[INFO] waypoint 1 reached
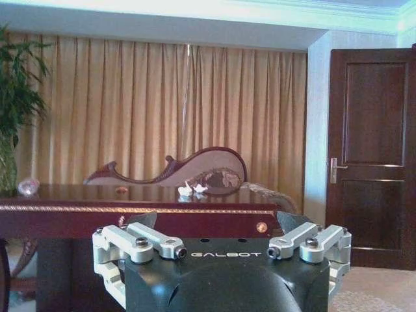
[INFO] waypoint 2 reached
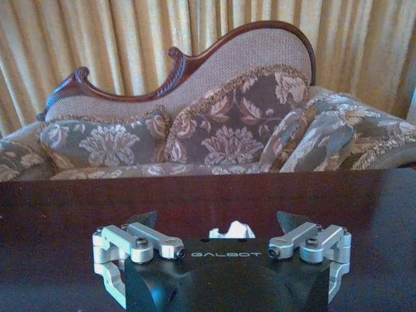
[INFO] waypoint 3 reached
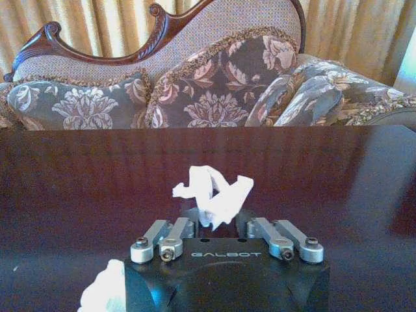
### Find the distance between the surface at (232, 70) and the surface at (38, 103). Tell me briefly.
roughly 3ft

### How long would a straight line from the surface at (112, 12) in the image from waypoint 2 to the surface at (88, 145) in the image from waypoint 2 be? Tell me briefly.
Looks like 4ft.

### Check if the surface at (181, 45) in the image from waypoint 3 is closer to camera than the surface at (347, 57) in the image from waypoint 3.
Yes

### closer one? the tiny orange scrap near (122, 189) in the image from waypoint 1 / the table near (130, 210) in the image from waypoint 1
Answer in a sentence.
Pretty sure it's the table.

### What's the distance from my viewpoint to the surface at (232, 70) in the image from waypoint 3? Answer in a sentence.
It's about 4ft away.

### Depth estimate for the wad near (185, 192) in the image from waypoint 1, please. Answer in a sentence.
That's 4ft.

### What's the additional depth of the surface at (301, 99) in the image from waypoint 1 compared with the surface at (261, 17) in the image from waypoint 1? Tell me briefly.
Around 3ft, I think.

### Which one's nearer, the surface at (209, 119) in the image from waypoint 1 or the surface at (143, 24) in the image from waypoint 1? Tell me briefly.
Closer: the surface at (143, 24) in the image from waypoint 1

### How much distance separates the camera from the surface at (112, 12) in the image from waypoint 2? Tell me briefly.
Somewhere near 6ft.

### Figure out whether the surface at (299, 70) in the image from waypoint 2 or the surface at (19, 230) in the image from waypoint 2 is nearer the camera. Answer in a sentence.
That's the surface at (19, 230) in the image from waypoint 2.

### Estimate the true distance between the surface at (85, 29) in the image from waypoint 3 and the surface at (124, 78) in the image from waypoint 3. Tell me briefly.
Around 3ft, point to point.

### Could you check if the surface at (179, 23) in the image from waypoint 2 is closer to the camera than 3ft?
No

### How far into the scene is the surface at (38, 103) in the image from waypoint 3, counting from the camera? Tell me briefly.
Close to 4ft.

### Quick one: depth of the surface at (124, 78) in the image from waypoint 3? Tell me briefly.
Roughly 4ft from the viewpoint.

